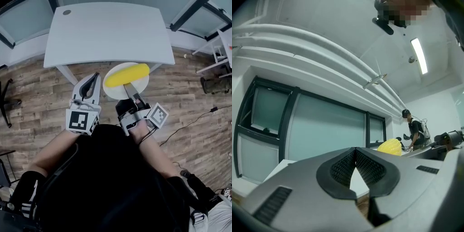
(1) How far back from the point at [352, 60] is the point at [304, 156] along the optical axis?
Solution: 7 inches
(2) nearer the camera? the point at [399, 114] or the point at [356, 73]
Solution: the point at [356, 73]
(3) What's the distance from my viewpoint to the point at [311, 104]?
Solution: 43 inches
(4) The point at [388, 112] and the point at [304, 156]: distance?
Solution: 89 inches
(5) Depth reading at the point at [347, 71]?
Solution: 34 inches
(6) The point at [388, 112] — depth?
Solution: 74 inches
